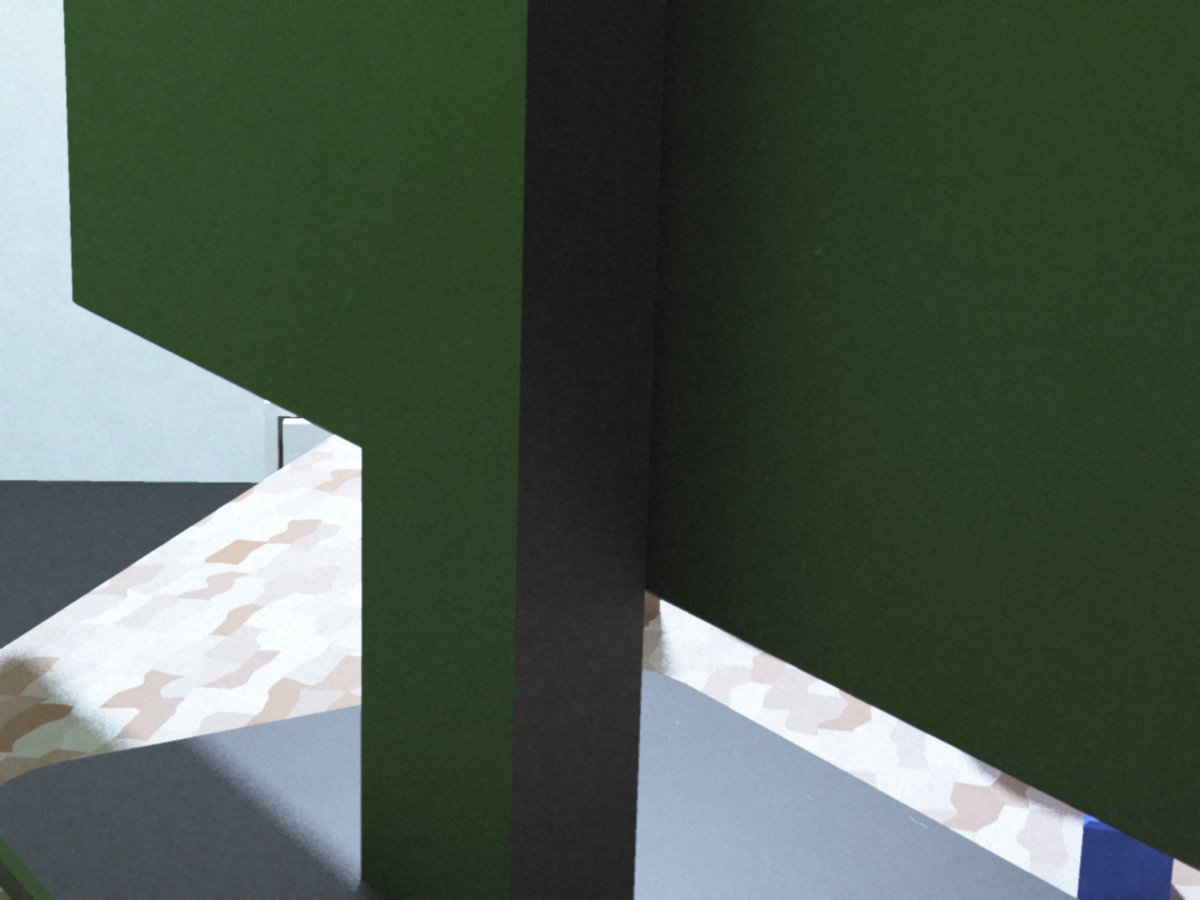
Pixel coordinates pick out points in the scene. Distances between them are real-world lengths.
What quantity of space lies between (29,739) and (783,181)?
25.9cm

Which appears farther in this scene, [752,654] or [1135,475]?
[752,654]

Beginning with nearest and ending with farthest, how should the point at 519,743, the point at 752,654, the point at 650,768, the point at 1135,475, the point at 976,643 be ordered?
1. the point at 1135,475
2. the point at 976,643
3. the point at 519,743
4. the point at 650,768
5. the point at 752,654

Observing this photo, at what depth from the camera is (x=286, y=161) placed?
477 millimetres

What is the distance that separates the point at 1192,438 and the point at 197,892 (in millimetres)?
222

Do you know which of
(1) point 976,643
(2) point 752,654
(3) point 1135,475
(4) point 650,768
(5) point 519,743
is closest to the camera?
(3) point 1135,475

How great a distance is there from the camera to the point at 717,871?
0.429 metres

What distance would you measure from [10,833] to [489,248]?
0.546ft

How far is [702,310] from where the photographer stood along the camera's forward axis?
0.352 m

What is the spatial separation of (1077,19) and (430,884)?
198 millimetres

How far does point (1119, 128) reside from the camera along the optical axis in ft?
0.895

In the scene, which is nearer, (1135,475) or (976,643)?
(1135,475)

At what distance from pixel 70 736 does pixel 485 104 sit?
0.741 feet

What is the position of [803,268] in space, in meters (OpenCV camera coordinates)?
(0.030, -0.027, 0.329)

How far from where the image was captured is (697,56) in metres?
0.346

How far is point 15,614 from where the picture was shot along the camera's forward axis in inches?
118.32

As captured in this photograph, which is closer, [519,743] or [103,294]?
[519,743]

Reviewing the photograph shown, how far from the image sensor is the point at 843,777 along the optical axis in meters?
0.475

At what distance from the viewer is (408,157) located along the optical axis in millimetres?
373

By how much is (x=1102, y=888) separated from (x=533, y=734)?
0.137m

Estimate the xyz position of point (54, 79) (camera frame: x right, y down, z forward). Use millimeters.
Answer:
(-848, -576, 3489)

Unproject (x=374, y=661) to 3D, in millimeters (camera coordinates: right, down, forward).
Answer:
(-41, 38, 406)

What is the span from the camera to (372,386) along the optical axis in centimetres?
39.4
